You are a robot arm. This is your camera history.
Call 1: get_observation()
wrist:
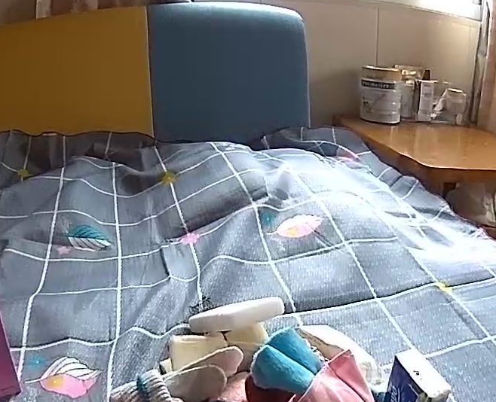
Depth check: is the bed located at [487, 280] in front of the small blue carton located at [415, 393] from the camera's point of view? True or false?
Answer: False
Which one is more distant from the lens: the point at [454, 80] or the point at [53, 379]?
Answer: The point at [454, 80]
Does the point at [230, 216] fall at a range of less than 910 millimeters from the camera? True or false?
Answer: True
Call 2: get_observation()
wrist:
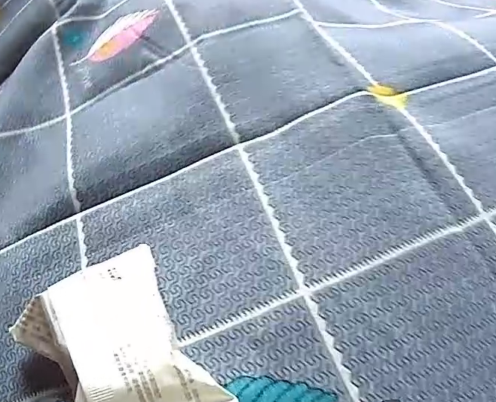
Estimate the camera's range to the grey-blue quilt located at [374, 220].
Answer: 230 millimeters
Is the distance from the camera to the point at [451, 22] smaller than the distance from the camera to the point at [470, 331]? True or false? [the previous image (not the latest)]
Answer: False
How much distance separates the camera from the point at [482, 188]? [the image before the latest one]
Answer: 1089 millimeters
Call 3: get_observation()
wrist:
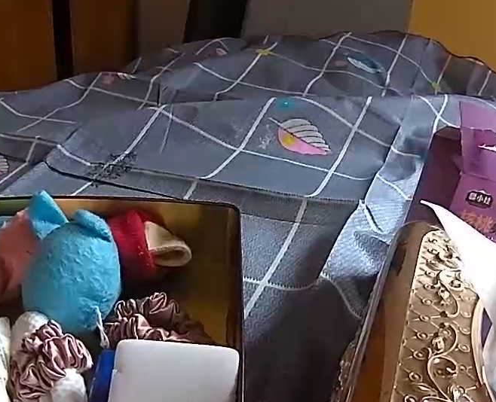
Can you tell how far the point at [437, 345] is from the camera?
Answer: 148 millimeters
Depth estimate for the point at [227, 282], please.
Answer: 302 millimeters
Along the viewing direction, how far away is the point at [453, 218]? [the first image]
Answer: 891 millimeters
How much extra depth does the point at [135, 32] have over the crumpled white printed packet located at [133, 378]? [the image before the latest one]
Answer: 185 millimeters
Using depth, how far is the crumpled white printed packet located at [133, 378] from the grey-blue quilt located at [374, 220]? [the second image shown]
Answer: 140 millimeters
